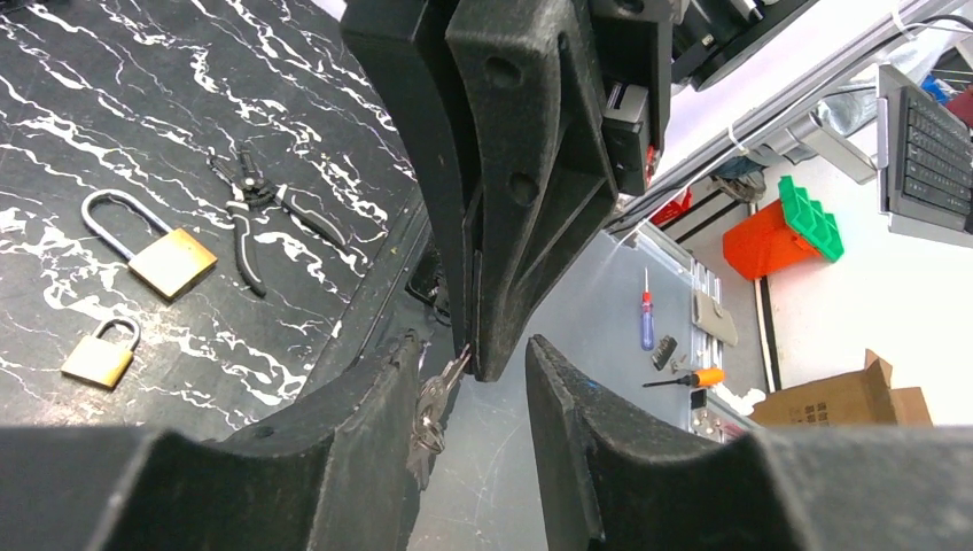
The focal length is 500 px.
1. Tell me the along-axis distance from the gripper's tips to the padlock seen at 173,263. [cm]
21.3 cm.
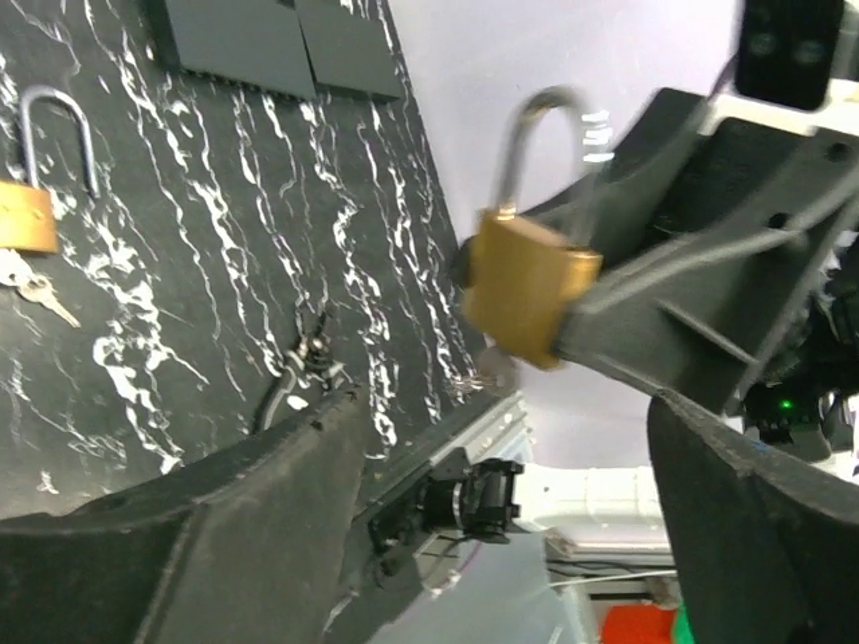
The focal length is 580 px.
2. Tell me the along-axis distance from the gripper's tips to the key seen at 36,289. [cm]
19.2 cm.
